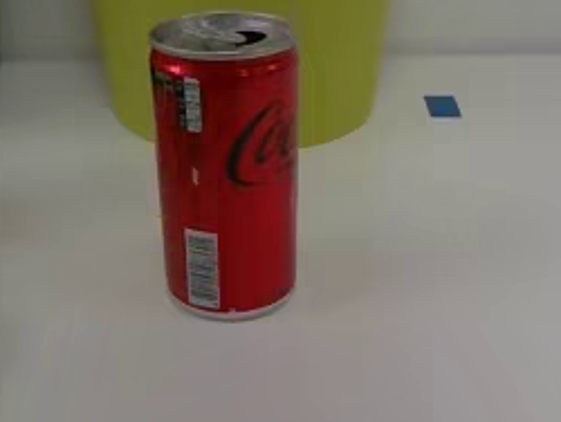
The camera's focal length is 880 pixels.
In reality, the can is 4.9 cm wide.
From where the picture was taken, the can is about 29.1 cm away.
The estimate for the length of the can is 11.2 cm.
